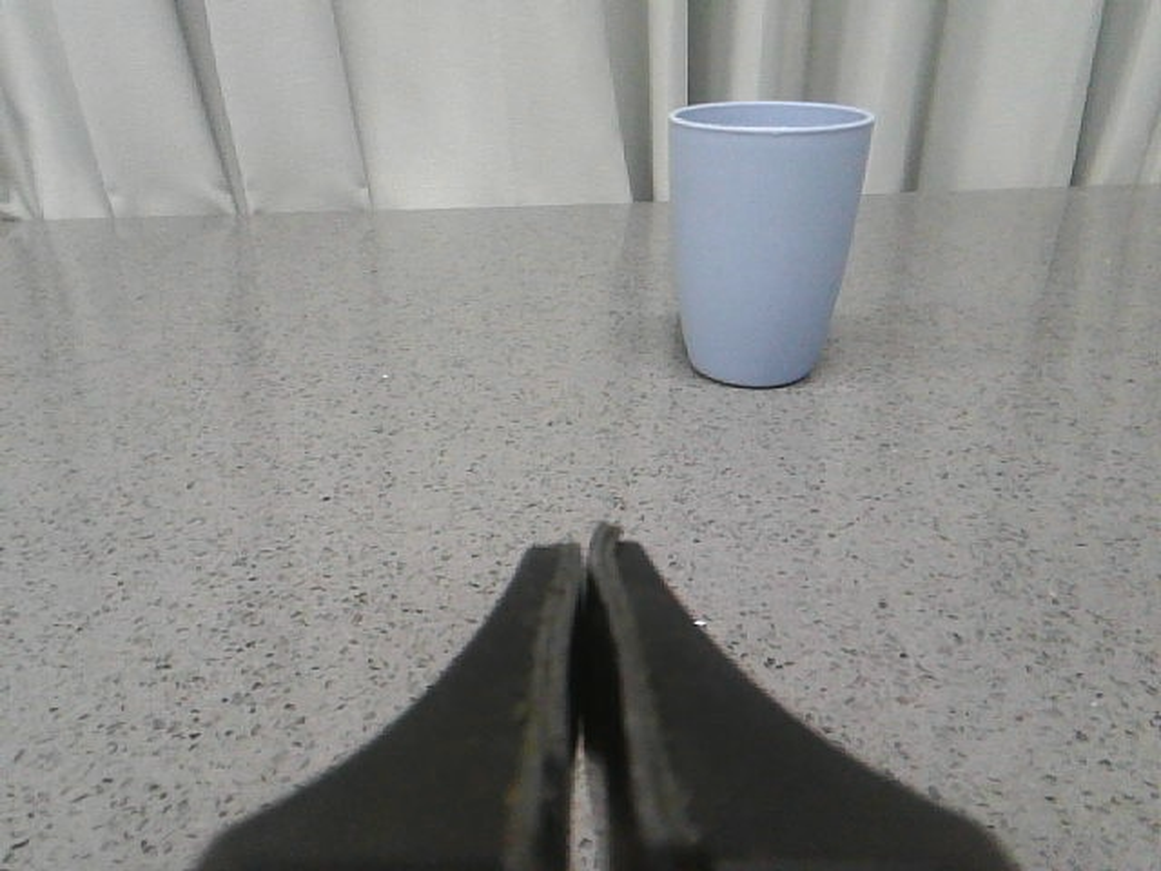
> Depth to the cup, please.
12.5 inches
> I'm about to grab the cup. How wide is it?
2.7 inches
